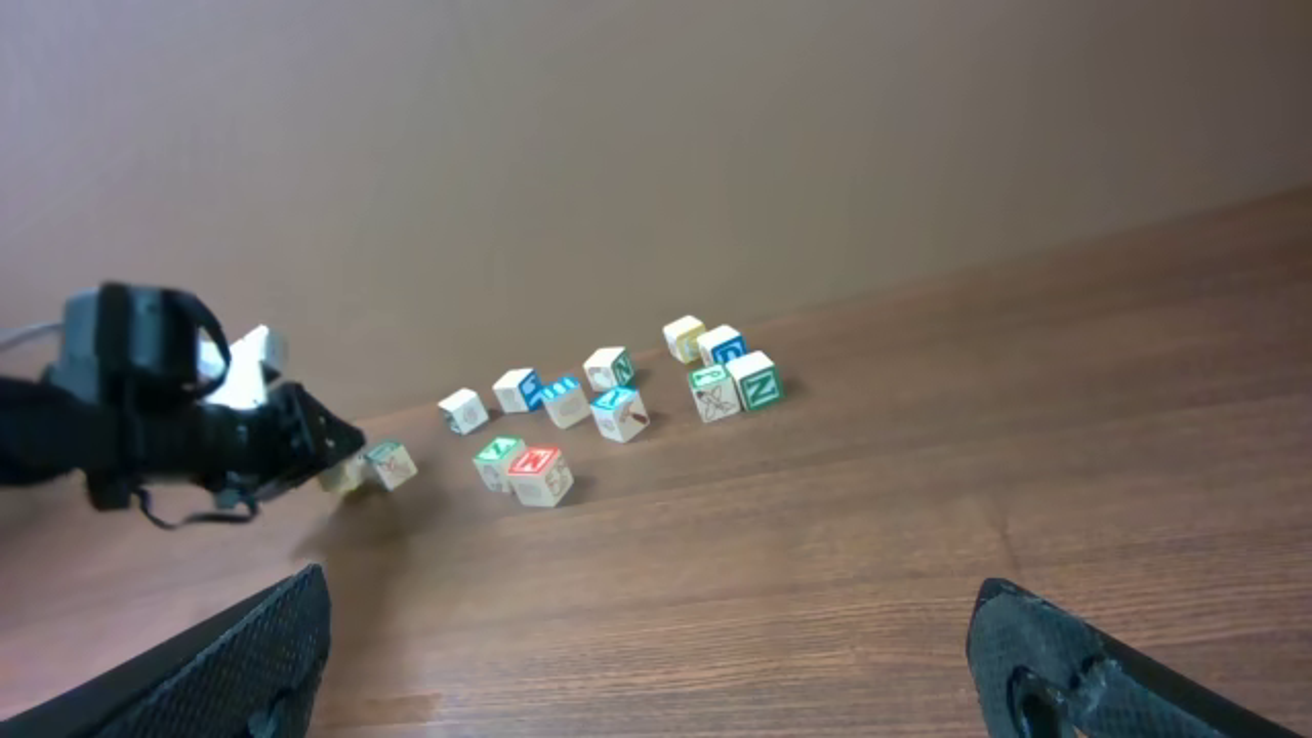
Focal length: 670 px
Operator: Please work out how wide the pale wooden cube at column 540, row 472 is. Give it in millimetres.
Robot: 40 mm wide.
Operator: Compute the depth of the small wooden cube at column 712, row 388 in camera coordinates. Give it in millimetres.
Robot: It's 485 mm away.
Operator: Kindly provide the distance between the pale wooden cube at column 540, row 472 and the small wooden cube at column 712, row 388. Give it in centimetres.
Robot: Looks like 13.6 cm.
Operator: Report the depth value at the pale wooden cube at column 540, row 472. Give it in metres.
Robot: Close to 0.453 m.
